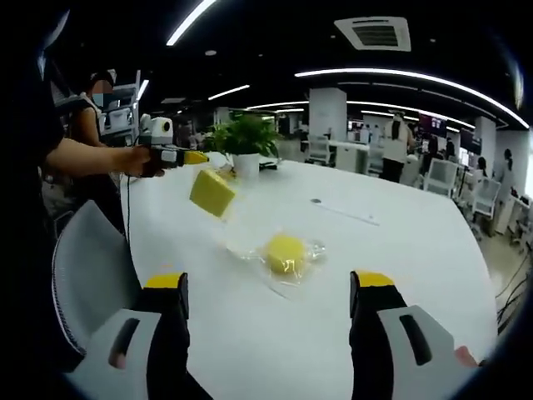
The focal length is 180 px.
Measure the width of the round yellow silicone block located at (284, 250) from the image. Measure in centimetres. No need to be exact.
8 cm.
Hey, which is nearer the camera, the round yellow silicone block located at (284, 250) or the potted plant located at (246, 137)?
The round yellow silicone block.
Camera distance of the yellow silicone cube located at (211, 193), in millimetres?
321 mm.
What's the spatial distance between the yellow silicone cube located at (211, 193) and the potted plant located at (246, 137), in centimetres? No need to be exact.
57 cm.
